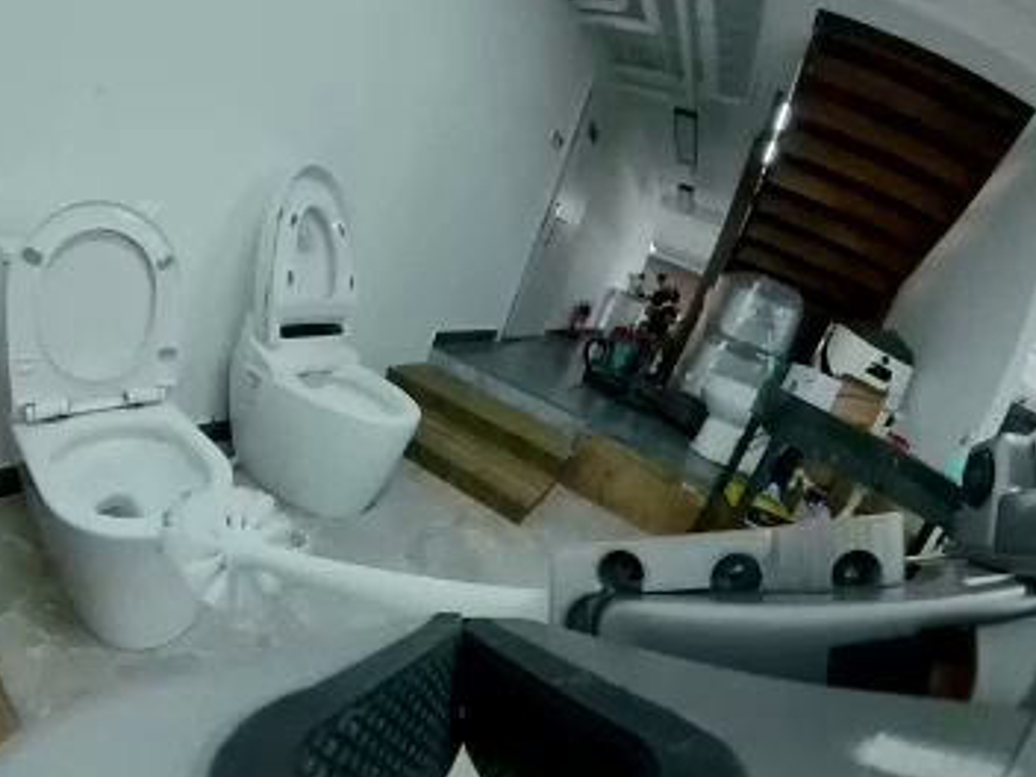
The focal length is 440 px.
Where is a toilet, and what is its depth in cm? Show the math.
Location: (322, 431)
Edge pixels: (259, 238), (355, 510)
Apparent span = sqrt((355 - 259)^2 + (510 - 238)^2) = 288 px
Real span: about 87.0 cm
Distance = focal length * real span / apparent span = 440 * 87.0 / 288 = 132.9 cm
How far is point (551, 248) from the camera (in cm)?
345.5
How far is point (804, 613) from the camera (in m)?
0.073
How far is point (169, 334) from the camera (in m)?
0.867
